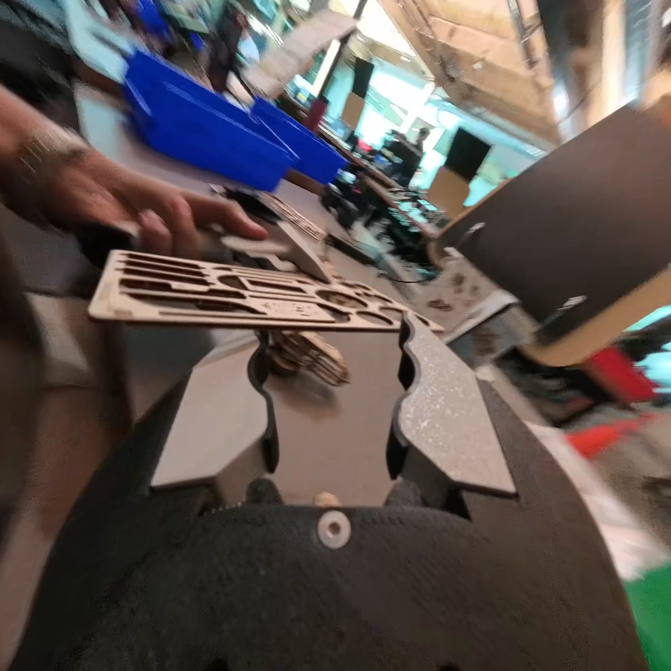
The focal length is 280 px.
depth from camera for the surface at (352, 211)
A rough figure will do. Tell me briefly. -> Estimated at 83 cm.
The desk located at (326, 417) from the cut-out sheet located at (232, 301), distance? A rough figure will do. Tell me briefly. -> Approximately 20 cm.
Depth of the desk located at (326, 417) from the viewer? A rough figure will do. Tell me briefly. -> 29 cm or so.
